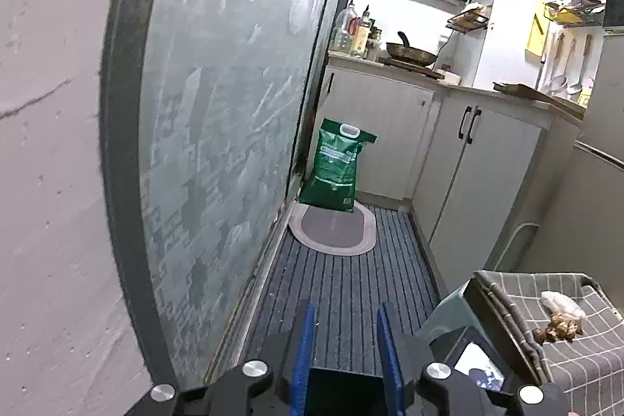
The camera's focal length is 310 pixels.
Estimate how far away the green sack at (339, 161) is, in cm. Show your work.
Actual size ~ 42.1 cm
Endpoints: (325, 208), (350, 126)
Apparent size = sqrt((350 - 325)**2 + (208 - 126)**2) = 86 px
Depth = focal length * actual size / apparent size = 310 * 42.1 / 86 = 151.8 cm
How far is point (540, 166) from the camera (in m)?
0.646
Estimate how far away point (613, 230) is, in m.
0.424
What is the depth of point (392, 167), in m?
1.576
